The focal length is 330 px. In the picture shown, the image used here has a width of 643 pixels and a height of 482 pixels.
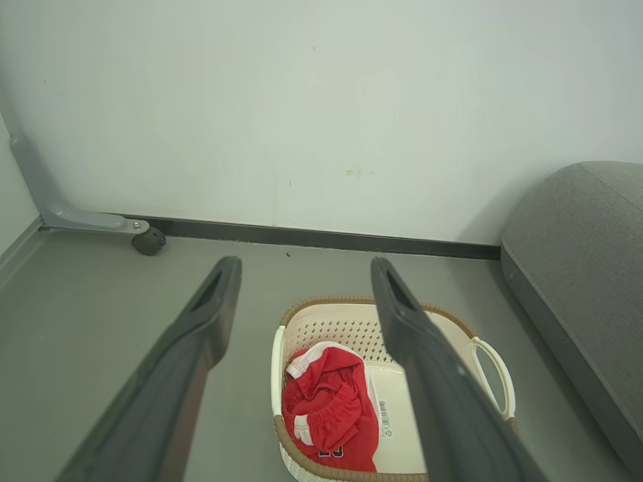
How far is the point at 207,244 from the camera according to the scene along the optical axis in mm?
723

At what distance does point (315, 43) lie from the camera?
0.518 metres

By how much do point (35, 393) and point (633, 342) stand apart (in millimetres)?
870

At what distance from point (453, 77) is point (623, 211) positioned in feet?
1.125

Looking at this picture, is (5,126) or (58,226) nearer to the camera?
(5,126)

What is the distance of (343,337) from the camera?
523 mm

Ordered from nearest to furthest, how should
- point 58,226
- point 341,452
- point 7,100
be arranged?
point 341,452 → point 7,100 → point 58,226

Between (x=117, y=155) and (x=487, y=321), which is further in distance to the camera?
(x=487, y=321)

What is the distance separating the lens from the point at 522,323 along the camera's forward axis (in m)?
0.699

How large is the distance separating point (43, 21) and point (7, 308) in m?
0.476

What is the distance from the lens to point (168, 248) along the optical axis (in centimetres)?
69.3

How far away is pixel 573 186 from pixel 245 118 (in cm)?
59.9

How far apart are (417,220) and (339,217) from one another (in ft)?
0.597

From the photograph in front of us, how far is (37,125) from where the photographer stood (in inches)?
21.48

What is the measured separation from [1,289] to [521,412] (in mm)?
952

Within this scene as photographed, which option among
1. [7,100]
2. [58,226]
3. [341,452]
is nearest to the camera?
[341,452]

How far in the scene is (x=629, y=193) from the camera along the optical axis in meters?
0.527

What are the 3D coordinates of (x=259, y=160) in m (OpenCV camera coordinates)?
(-0.121, -0.158, 0.633)

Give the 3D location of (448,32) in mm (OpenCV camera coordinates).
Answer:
(200, -329, 525)

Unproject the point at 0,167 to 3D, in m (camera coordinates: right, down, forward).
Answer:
(-0.543, -0.127, 0.500)

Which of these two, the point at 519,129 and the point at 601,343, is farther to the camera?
the point at 519,129

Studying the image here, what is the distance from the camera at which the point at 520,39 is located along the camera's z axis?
53.8 centimetres

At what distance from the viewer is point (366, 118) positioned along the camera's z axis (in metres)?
0.602
